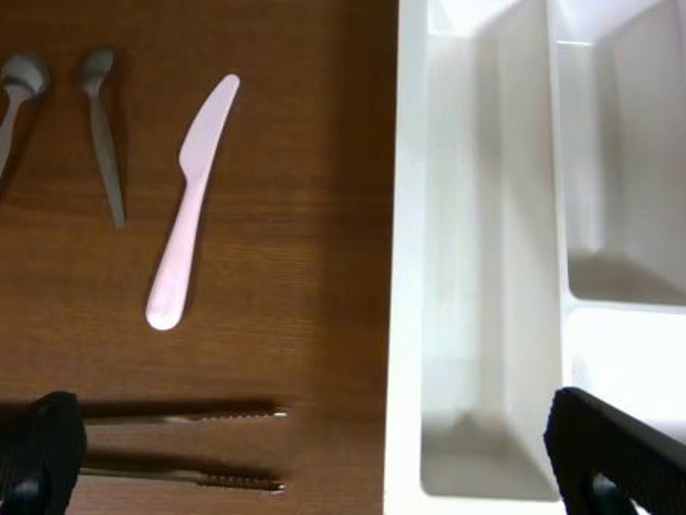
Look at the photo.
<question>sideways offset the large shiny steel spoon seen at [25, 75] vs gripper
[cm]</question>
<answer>left: 19.4 cm</answer>
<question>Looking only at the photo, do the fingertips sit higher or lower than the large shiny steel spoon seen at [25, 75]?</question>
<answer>lower</answer>
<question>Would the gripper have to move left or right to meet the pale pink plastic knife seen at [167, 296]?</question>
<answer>left</answer>
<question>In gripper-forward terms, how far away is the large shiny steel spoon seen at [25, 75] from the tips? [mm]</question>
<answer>268 mm</answer>
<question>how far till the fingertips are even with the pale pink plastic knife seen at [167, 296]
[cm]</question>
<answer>18.3 cm</answer>
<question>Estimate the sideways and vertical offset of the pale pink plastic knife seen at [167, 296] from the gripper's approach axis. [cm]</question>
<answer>left: 9.0 cm; down: 8.8 cm</answer>
